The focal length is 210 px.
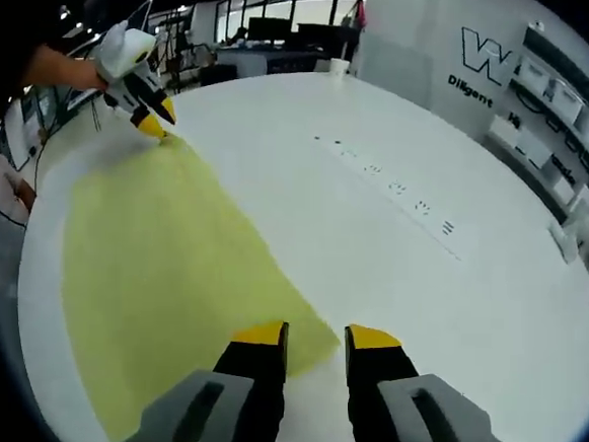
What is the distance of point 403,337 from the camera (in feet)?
0.445

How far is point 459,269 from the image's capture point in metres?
0.179

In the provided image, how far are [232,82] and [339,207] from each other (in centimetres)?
58.4

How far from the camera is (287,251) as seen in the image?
0.182m

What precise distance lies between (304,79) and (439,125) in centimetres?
46.5

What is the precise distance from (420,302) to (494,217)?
25.9 cm

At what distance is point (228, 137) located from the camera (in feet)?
0.996

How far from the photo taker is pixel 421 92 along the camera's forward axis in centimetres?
82.0

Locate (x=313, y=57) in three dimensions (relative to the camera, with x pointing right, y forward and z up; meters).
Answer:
(0.159, 1.754, 1.707)

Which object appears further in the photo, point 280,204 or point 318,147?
point 318,147

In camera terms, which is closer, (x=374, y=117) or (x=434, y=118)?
(x=374, y=117)

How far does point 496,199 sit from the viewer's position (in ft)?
0.943

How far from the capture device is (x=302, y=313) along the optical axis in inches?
5.74

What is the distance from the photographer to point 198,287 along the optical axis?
0.491ft

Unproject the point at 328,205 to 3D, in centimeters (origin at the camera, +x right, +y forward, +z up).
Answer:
(3.6, 22.2, 1.6)

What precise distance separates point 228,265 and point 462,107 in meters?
2.453

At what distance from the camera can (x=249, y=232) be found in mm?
188

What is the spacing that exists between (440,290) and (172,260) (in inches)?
9.69

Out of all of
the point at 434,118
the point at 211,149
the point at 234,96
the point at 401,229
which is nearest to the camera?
the point at 401,229

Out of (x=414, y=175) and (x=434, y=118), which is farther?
(x=434, y=118)

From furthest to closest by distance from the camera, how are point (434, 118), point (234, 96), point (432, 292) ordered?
point (434, 118)
point (234, 96)
point (432, 292)

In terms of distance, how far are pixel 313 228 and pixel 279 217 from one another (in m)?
0.035

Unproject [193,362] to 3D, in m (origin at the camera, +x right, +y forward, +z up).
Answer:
(-0.072, 0.111, -0.095)
